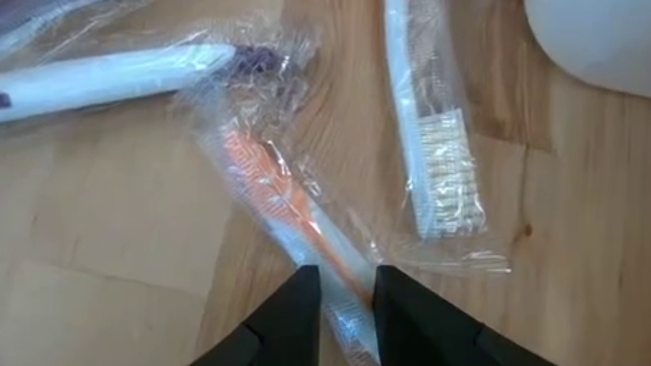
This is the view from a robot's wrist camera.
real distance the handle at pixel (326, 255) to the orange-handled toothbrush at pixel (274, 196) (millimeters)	18
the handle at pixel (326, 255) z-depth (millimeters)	107
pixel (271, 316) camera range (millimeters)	76
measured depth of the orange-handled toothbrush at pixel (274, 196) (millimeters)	108
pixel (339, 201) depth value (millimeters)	112
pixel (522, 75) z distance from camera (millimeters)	127
